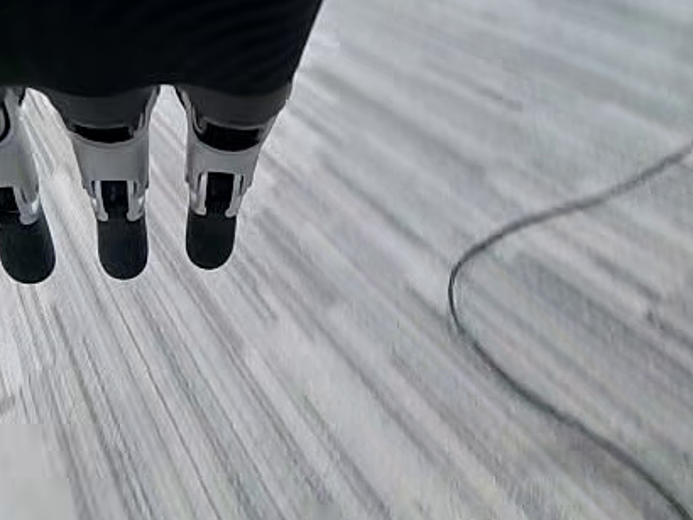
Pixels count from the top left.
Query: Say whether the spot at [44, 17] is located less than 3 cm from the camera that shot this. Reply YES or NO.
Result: NO
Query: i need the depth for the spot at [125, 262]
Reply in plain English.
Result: It's about 15.9 cm away.
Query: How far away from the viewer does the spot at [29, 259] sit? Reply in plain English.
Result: The depth is 13.8 cm.
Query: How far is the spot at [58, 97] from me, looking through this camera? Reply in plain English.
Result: Close to 7.6 cm.
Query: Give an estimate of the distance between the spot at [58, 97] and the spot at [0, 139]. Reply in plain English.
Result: I'd say 3.4 cm.
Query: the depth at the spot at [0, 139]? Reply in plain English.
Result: Around 9.8 cm.
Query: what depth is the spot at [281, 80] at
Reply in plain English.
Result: 8.3 cm, roughly.
